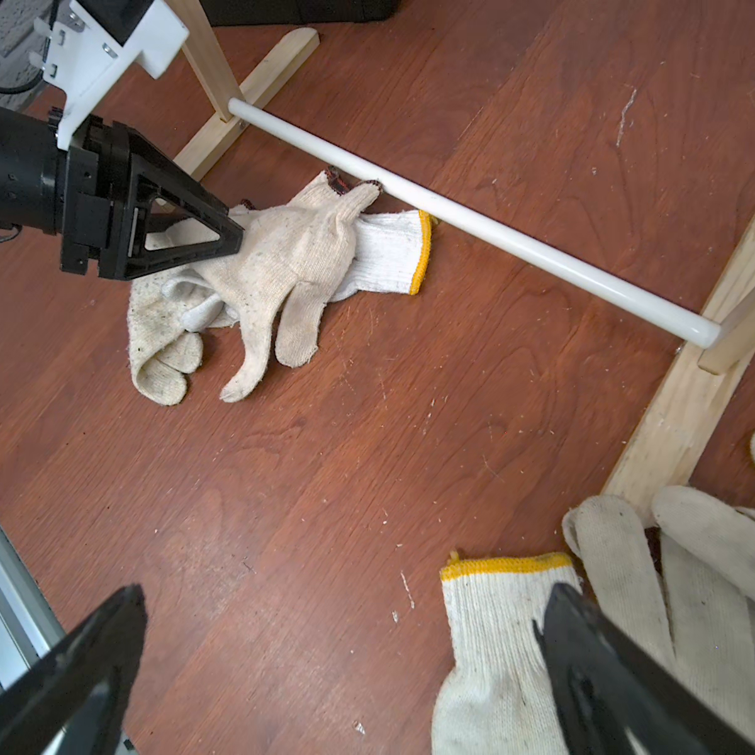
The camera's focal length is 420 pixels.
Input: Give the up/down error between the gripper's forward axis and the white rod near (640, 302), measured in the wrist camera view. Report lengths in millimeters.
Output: up by 11
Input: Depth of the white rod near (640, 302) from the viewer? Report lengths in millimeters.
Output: 246
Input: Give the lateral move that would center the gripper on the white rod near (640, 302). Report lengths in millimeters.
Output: right by 170
